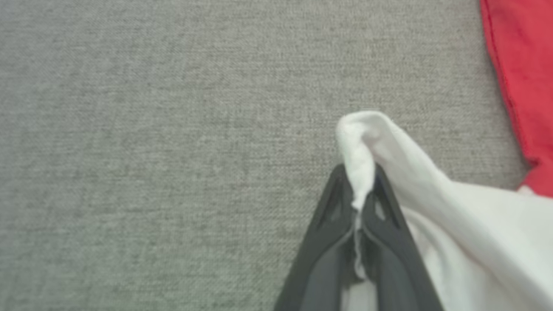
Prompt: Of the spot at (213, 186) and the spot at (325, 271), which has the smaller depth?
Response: the spot at (325, 271)

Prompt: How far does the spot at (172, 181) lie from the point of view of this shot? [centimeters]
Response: 11.2cm

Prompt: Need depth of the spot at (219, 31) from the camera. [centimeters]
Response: 14.8cm

